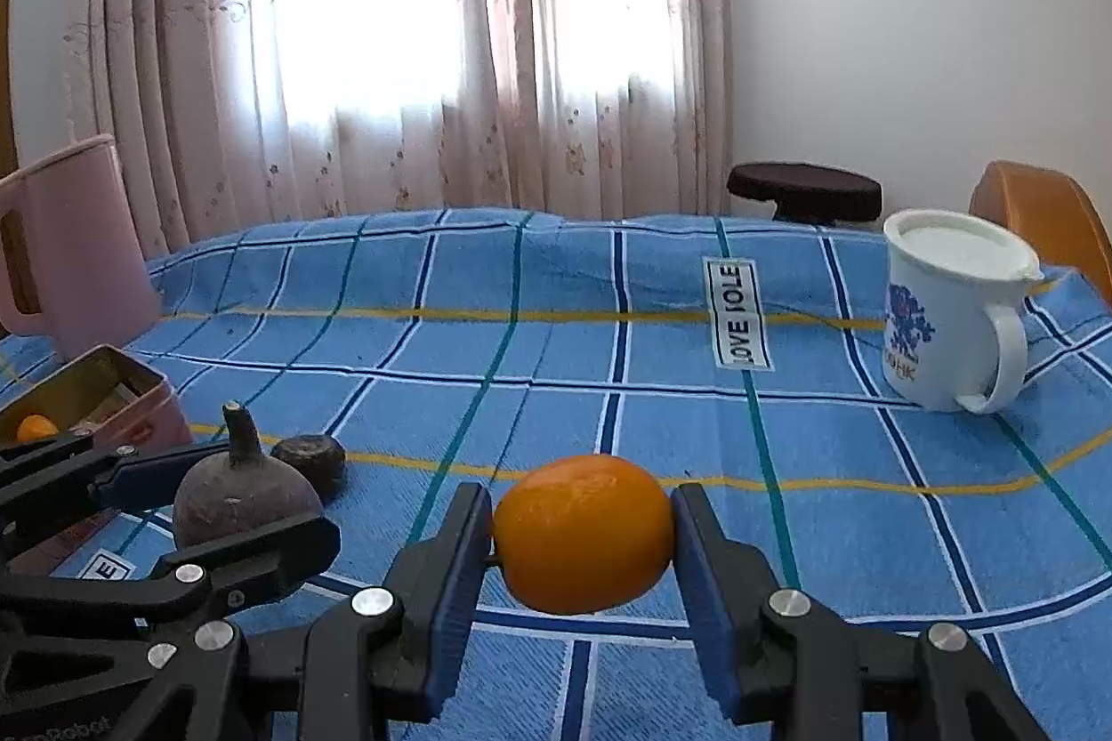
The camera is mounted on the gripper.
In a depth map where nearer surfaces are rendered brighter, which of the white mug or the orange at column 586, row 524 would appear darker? The white mug
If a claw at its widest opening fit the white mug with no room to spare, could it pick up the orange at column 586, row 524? Yes
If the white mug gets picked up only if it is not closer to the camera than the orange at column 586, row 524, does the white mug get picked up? Yes
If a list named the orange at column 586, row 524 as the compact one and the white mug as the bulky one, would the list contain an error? No
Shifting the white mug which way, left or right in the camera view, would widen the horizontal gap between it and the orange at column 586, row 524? Right
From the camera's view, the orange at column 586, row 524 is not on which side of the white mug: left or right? Right
